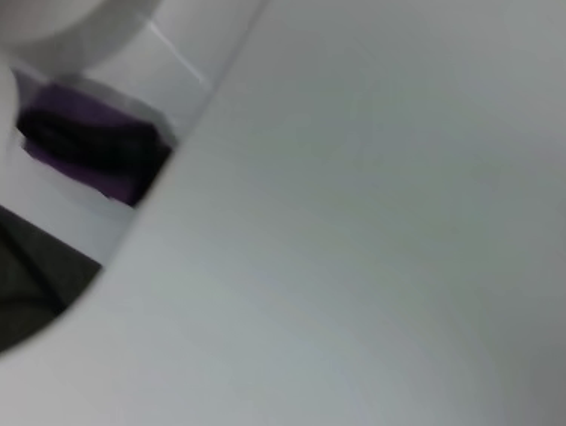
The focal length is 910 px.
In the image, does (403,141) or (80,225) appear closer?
(403,141)

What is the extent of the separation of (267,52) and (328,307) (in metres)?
0.059

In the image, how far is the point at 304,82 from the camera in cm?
20.6

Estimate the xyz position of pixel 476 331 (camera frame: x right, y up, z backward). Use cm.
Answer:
(4.3, -2.6, -19.8)

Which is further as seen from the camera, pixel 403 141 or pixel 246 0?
pixel 246 0

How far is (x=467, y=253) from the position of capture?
0.199m

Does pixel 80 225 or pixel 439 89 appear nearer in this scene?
pixel 439 89

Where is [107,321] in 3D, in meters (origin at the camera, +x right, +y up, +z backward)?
(-0.039, -0.024, -0.209)

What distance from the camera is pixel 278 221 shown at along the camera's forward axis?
0.205 meters

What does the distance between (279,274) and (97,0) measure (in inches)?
18.46

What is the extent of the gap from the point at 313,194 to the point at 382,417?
5.2cm

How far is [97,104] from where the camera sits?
0.682 m

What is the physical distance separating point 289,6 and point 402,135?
38mm

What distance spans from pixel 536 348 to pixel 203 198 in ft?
0.266

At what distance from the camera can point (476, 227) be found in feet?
0.654

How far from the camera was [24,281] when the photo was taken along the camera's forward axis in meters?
0.927

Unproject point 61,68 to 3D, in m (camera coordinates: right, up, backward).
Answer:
(-0.162, 0.105, -0.695)

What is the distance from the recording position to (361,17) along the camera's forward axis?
0.205 meters

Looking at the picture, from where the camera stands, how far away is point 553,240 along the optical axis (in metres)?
0.197

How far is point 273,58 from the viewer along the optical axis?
207 mm

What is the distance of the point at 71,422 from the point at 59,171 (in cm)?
49.1
